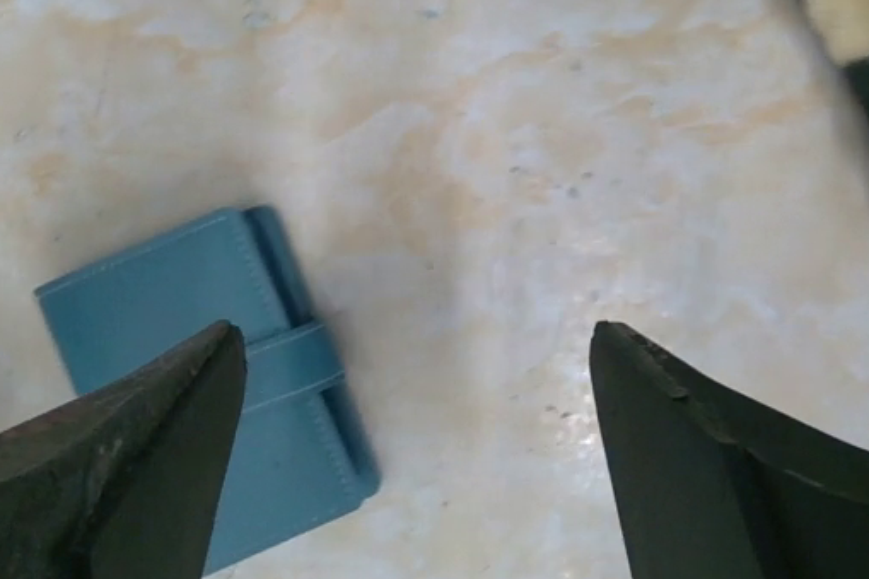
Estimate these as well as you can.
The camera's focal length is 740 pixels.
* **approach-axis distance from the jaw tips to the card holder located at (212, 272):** 5.9cm
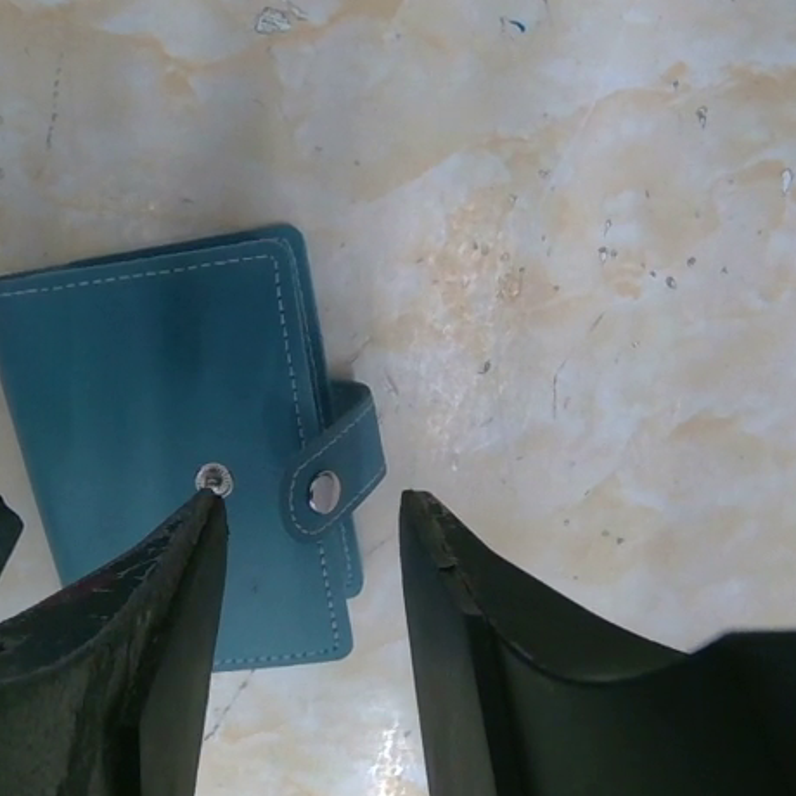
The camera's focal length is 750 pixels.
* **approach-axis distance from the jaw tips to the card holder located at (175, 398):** 3.0cm
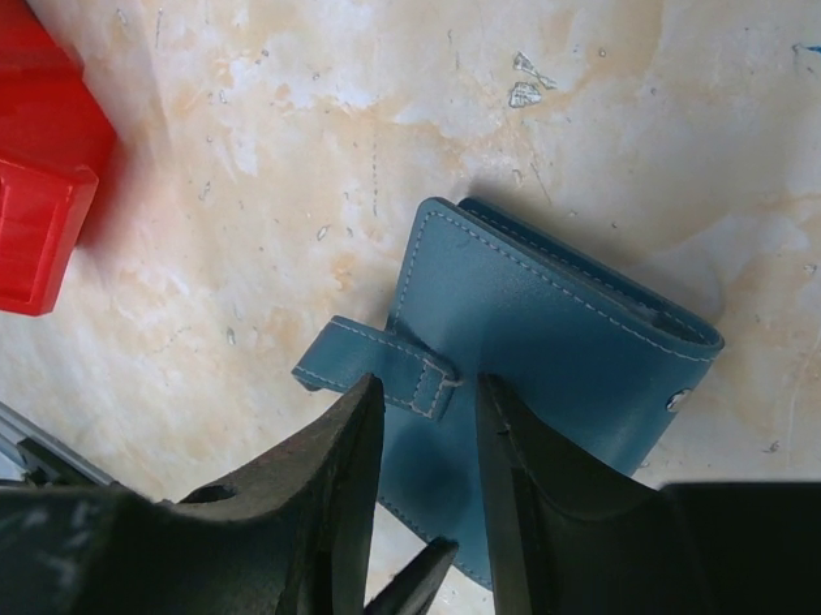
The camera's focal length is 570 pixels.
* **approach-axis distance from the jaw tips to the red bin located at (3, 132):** 9.9cm
